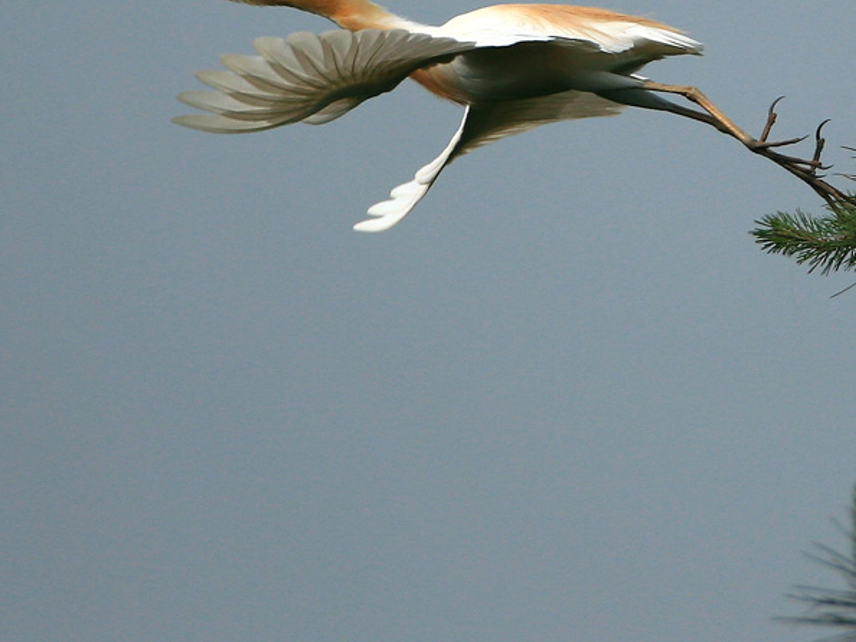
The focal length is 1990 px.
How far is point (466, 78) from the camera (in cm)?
140.2
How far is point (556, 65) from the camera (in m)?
1.40
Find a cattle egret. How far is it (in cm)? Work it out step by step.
Pixel: (440, 61)
Opposite edges: (204, 72), (813, 164)
Size in pixels = √((813 − 204)² + (164 − 72)²) = 616 px
Real size ≈ 43.0 cm
Distance = focal length × real size ÷ size in pixels = 1990 × 43.0 ÷ 616 = 138.9 cm
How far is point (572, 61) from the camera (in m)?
1.40
